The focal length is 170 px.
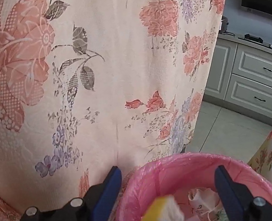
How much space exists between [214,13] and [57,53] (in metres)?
0.518

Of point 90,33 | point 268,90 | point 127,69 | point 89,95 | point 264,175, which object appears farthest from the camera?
point 268,90

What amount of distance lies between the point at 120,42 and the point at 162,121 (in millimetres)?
203

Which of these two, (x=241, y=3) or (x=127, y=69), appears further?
(x=241, y=3)

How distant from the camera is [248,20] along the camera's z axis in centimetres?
149.5

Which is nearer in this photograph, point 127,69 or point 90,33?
point 90,33

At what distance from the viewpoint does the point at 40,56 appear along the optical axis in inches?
4.20

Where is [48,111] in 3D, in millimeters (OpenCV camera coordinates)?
(-72, -1, 125)

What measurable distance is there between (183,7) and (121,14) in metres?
0.174

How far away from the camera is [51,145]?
5.05 inches

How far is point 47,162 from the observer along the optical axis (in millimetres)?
124

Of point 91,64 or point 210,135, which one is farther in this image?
point 210,135

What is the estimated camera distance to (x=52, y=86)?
13.0 cm

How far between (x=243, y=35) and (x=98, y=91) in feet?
6.582

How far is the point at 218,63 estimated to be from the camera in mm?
1518

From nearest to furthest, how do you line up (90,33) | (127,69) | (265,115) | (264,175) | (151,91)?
(90,33)
(127,69)
(151,91)
(264,175)
(265,115)

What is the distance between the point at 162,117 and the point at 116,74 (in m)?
0.160

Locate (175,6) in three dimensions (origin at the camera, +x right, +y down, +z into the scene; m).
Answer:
(0.056, -0.173, 0.235)

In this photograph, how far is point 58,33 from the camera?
12.7cm

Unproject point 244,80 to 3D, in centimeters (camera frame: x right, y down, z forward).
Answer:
(106.0, -33.0, 141.7)

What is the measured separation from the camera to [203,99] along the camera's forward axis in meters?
1.817

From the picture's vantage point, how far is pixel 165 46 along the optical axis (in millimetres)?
266

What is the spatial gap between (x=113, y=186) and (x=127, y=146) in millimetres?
206
